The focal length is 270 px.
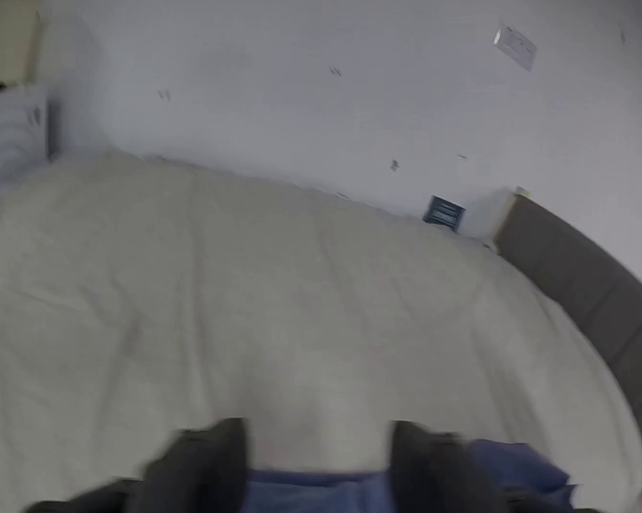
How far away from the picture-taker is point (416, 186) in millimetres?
1118

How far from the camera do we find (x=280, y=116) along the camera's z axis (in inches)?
38.18

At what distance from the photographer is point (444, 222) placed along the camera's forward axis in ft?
3.93

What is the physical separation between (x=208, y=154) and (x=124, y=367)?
98.2cm

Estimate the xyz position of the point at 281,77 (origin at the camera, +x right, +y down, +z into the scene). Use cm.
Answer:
(-14.6, -67.9, 89.6)

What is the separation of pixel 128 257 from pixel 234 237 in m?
0.21

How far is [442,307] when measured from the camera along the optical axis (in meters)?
0.52

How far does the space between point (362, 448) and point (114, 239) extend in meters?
0.51

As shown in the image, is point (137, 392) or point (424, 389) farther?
point (424, 389)

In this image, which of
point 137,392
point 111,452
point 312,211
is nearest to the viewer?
point 111,452

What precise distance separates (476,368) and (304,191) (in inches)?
30.22

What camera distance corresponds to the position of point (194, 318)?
0.32 m

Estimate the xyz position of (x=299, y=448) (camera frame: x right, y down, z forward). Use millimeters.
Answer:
(-21, 185, 220)

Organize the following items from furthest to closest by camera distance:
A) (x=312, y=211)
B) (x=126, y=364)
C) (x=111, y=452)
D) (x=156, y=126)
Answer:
(x=156, y=126), (x=312, y=211), (x=126, y=364), (x=111, y=452)

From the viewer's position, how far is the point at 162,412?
206mm

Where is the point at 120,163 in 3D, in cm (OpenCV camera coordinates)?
(-70.1, -36.3, 78.1)

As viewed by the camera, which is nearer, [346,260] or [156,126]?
[346,260]

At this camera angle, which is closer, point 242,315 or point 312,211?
point 242,315

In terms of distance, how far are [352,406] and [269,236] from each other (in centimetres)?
38.3

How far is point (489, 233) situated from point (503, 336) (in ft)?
2.81

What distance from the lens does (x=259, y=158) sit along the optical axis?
104.3 cm

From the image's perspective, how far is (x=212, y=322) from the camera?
1.071 feet

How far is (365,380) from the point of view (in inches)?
12.45
